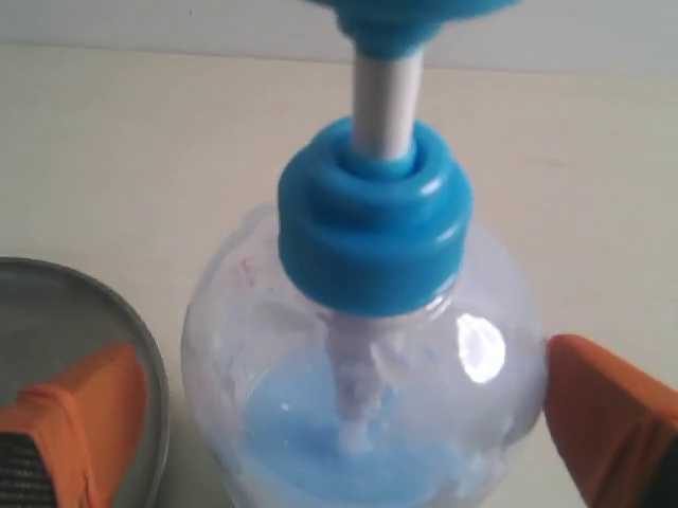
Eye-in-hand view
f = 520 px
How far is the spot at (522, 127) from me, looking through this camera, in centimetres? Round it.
Around 45 centimetres.

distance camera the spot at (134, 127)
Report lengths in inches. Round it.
The depth is 17 inches.

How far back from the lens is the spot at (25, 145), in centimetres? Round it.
About 43 centimetres.

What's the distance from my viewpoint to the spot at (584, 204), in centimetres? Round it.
The depth is 38 centimetres.

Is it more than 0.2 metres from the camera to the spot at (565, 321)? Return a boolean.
true

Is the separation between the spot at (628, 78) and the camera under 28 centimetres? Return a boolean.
false

